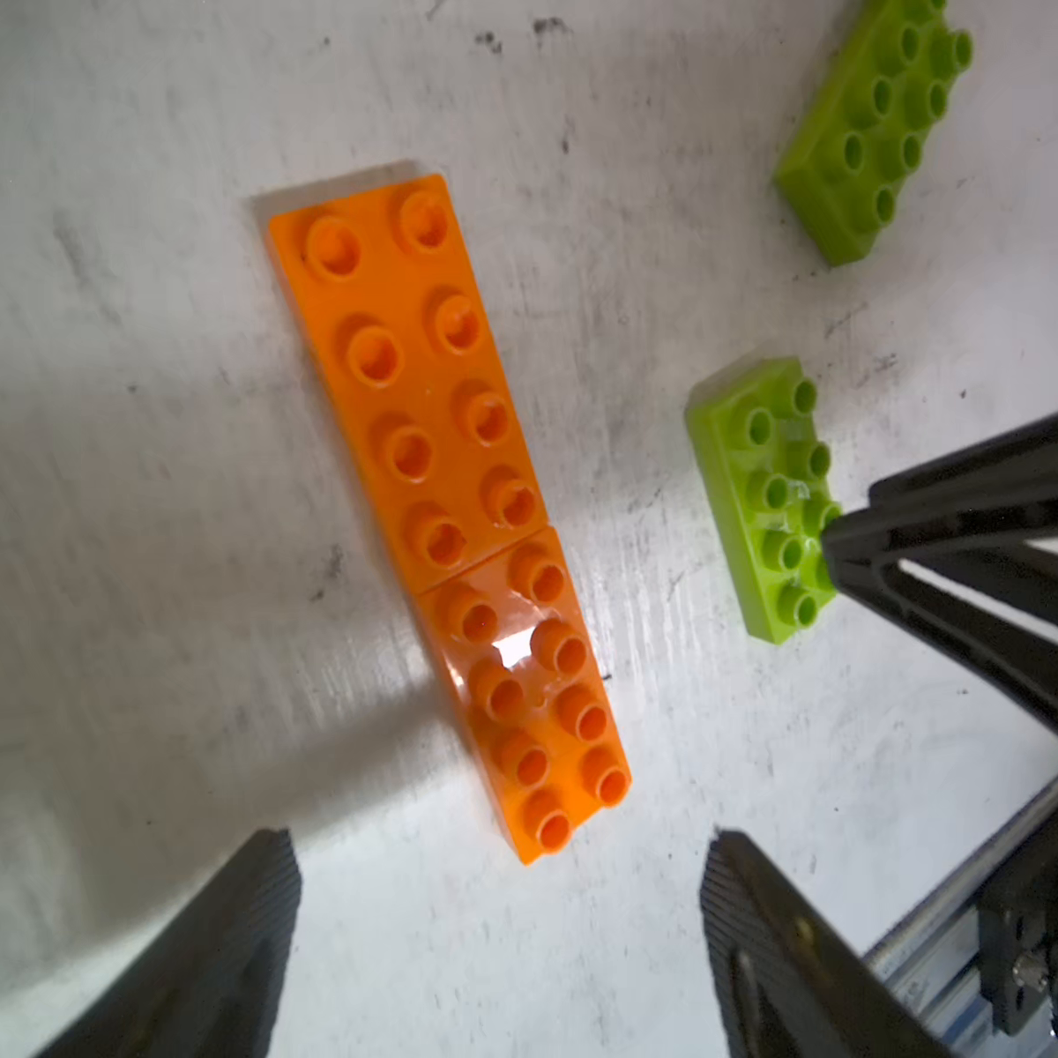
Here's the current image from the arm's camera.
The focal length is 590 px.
Width-wise, the orange brick located at 501,619 comes in at three centimetres.
The camera is separated from the orange brick located at 501,619 by twelve centimetres.
The Euclidean distance from the orange brick located at 501,619 to the small green square located at 853,152 measures fourteen centimetres.
